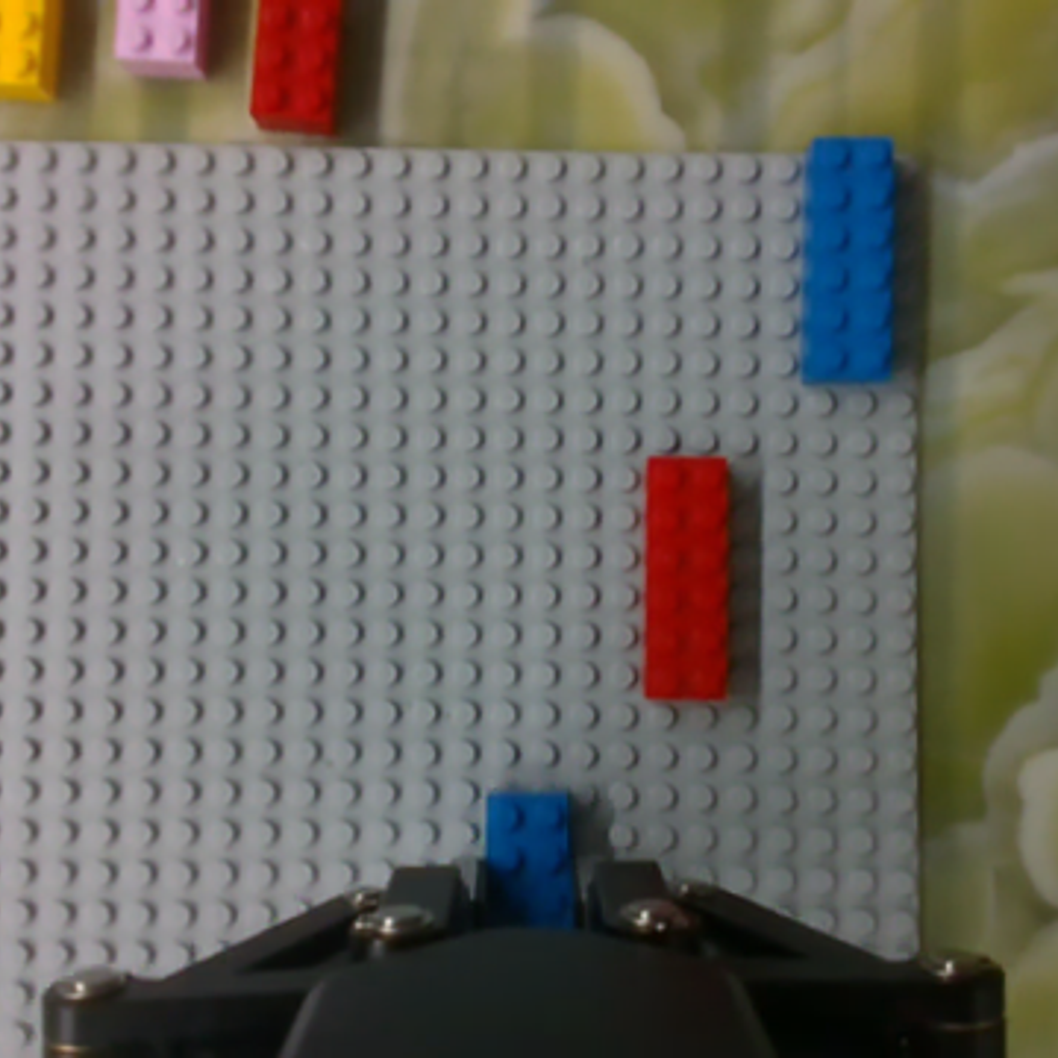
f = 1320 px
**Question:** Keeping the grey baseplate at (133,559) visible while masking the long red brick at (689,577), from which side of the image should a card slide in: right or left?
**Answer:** right

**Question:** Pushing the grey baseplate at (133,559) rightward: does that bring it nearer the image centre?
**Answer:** yes

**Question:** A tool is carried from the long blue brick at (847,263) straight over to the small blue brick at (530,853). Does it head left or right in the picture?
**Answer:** left

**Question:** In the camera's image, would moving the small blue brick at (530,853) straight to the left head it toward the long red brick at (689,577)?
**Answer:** no

